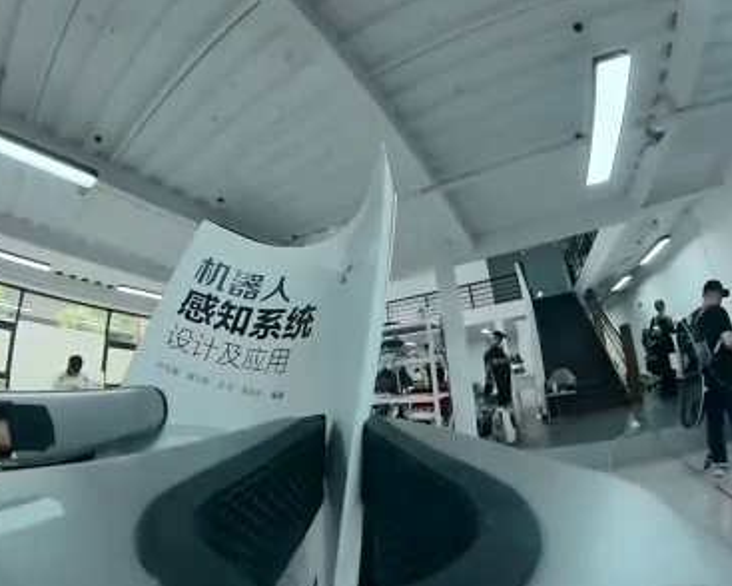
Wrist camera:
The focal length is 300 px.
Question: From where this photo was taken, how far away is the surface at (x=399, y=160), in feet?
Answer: About 7.2 feet

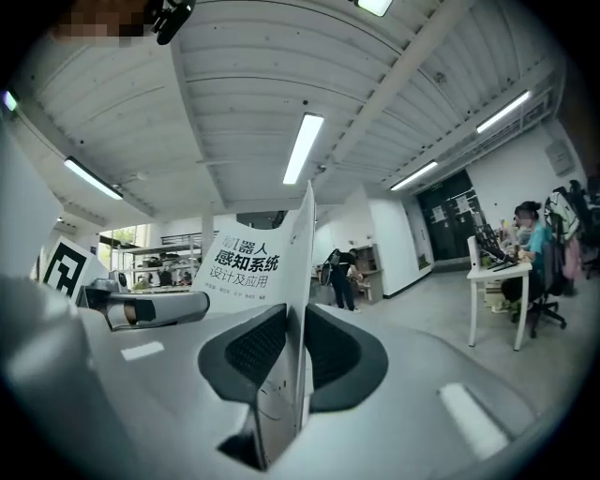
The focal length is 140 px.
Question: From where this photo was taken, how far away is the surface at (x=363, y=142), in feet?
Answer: About 6.8 feet

